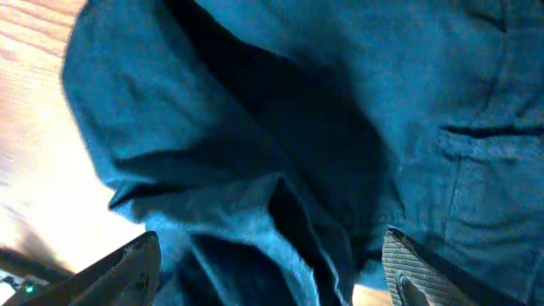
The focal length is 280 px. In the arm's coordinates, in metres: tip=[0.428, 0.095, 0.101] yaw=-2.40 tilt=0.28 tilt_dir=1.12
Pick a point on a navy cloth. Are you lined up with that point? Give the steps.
Navy cloth: at (299, 124)
Going straight down, the gripper lands at: (309, 134)
Error right in the image ≈ -0.007 m
Error up in the image ≈ 0.006 m
Image right, in the arm's axes = (cos(yaw), sin(yaw)) = (cos(-2.40), sin(-2.40)) = (-0.737, -0.675)
Image up, in the arm's axes = (-sin(yaw), cos(yaw)) = (0.675, -0.737)
Move = error right × image right + error up × image up = -0.007 × (-0.737, -0.675) + 0.006 × (0.675, -0.737) = (0.009, 0.000) m
Goal = tip + move = (0.428, 0.095) + (0.009, 0.000) = (0.437, 0.095) m
Distance to move = √(0.009² + 0.000²) = 0.009 m
Lined up (within 0.02 m)? 0.009 < 0.02, so yes
